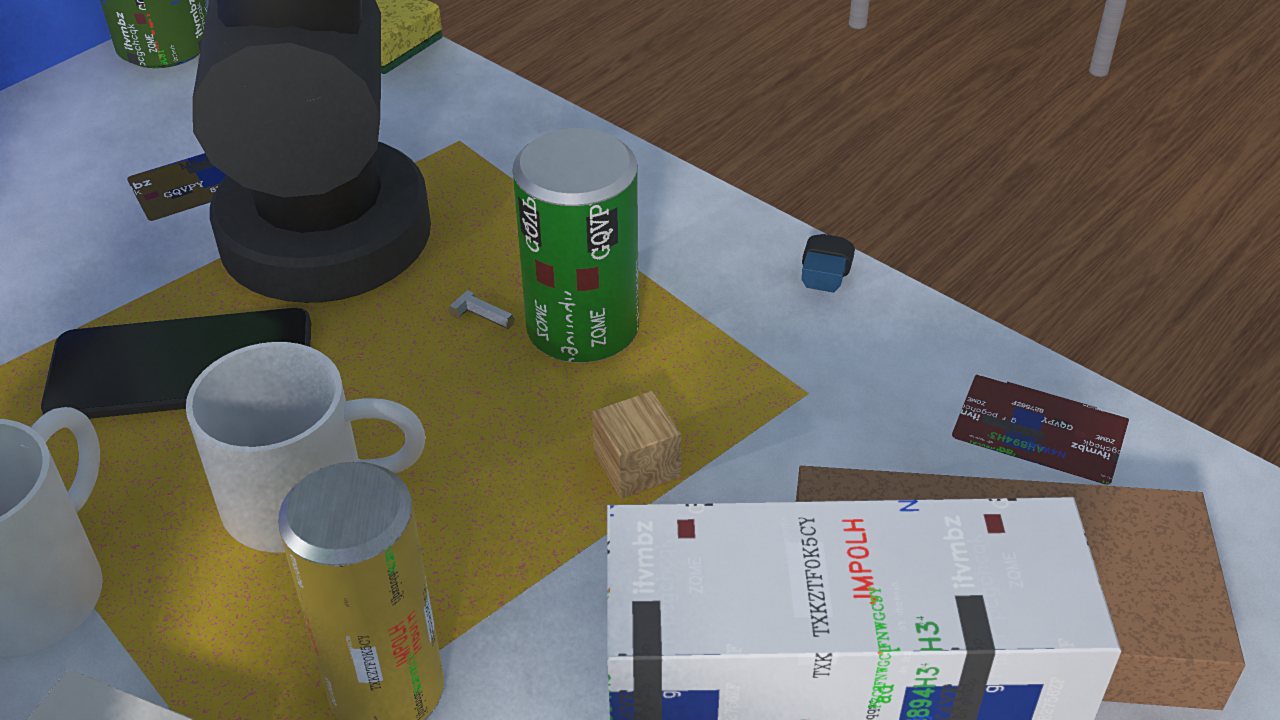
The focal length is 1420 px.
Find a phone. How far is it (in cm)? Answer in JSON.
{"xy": [155, 359], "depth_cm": 80.9}
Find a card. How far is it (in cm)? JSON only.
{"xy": [1042, 428], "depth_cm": 77.6}
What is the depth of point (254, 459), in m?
0.67
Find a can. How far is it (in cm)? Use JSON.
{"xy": [578, 243], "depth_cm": 74.8}
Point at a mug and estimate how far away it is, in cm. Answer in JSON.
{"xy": [273, 412], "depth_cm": 74.9}
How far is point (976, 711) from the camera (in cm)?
46.6
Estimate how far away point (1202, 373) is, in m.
1.71
